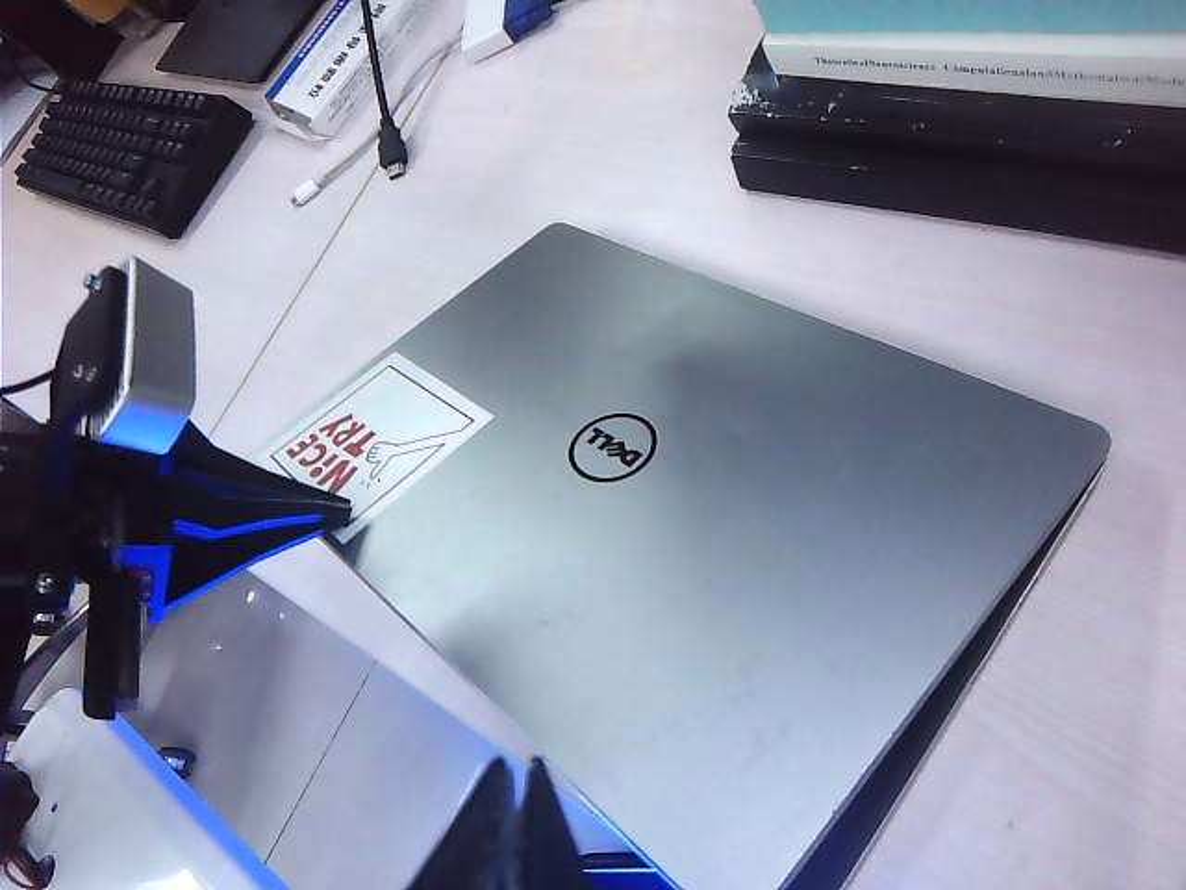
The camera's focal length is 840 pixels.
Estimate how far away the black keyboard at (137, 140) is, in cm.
83.4
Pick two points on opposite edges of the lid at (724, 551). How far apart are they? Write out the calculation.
Actual size ≈ 32.1 cm
Edges: (397, 350), (957, 695)
Size in pixels = √((957 - 397)² + (695 - 350)²) = 658 px
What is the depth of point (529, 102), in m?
0.60
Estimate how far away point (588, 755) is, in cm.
29.4
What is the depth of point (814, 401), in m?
0.37
